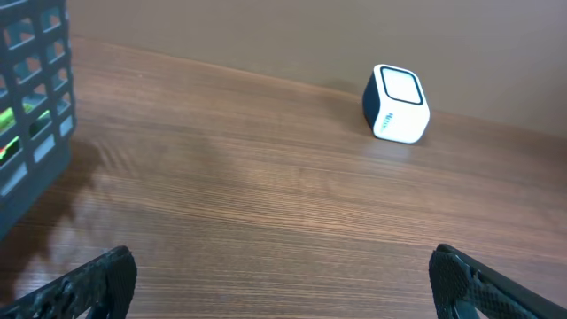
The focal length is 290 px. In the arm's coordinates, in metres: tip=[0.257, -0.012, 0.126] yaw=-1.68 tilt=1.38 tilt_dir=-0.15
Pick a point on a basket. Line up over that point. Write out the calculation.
Basket: pixel (38, 119)
Spot straight below the gripper: below the image
Gap right in the image ~ -0.182 m
Gap up in the image ~ 0.141 m
Image right, in the arm's axes = (cos(yaw), sin(yaw)) = (cos(-1.68), sin(-1.68)) = (-0.109, -0.994)
Image up, in the arm's axes = (-sin(yaw), cos(yaw)) = (0.994, -0.109)
Move = gap right * image right + gap up * image up = -0.182 * (-0.109, -0.994) + 0.141 * (0.994, -0.109) = (0.160, 0.166) m
Target = tip + move = (0.257, -0.012) + (0.160, 0.166) = (0.417, 0.154) m
Length of the move = sqrt(0.160**2 + 0.166**2) = 0.231 m
Lined up already (within 0.02 m)? 0.231 >= 0.02, so no
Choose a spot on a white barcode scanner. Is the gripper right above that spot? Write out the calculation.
White barcode scanner: pixel (394, 103)
Spot straight below the gripper: below the image
Gap right in the image ~ 0.199 m
Gap up in the image ~ 0.366 m
Image right, in the arm's axes = (cos(yaw), sin(yaw)) = (cos(-1.68), sin(-1.68)) = (-0.109, -0.994)
Image up, in the arm's axes = (-sin(yaw), cos(yaw)) = (0.994, -0.109)
Move = gap right * image right + gap up * image up = 0.199 * (-0.109, -0.994) + 0.366 * (0.994, -0.109) = (0.342, -0.238) m
Target = tip + move = (0.257, -0.012) + (0.342, -0.238) = (0.599, -0.250) m
Length of the move = sqrt(0.342**2 + (-0.238)**2) = 0.417 m
Lined up (within 0.02 m)? 0.417 >= 0.02, so no
